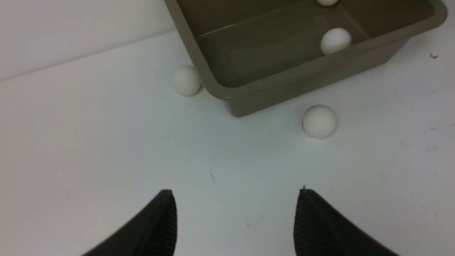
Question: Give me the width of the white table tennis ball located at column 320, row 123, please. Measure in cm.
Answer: 4.1

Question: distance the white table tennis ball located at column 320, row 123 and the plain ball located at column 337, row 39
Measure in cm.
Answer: 12.7

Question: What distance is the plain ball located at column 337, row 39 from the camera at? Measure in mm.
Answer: 433

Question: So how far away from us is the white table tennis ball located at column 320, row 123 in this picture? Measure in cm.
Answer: 38.8

